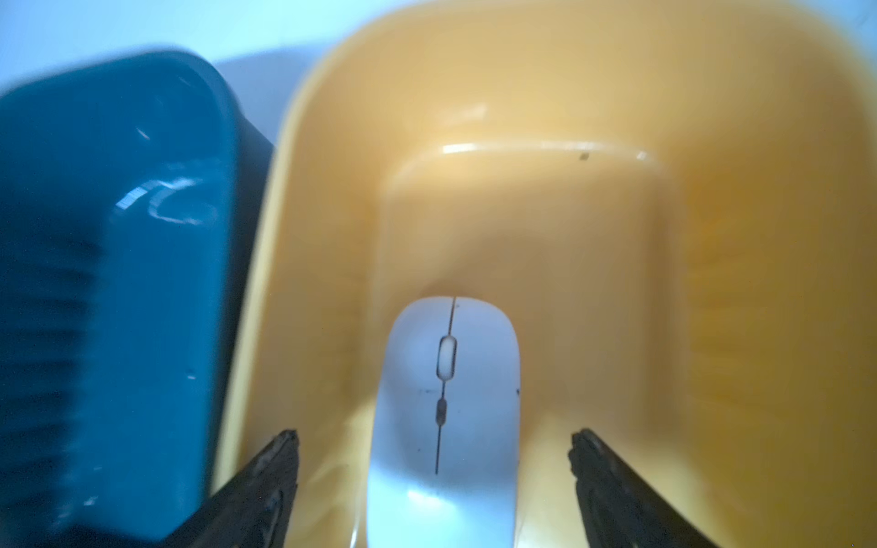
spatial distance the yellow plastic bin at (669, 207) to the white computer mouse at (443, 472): 13.9 cm
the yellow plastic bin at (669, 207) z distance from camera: 13.4 cm
